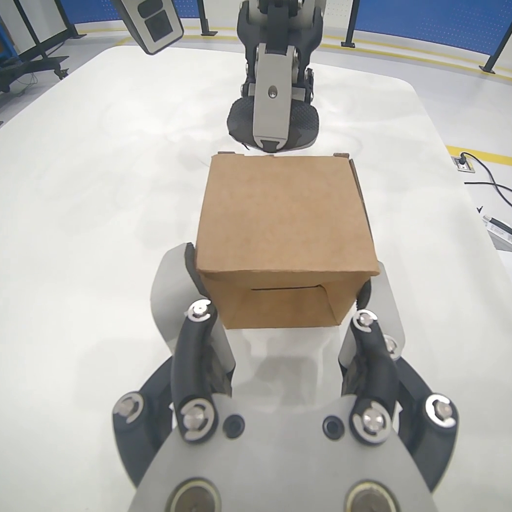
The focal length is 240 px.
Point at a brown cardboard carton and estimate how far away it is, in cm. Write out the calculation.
Location: (285, 244)
Edges: (196, 240), (372, 240)
Apparent size = 372 − 196 = 176 px
True size ≈ 7.8 cm
Depth = focal length × true size ÷ apparent size = 240 × 7.8 ÷ 176 = 10.6 cm
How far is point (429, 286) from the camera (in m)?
0.195
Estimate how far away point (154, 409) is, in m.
0.075
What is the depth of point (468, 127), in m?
1.550
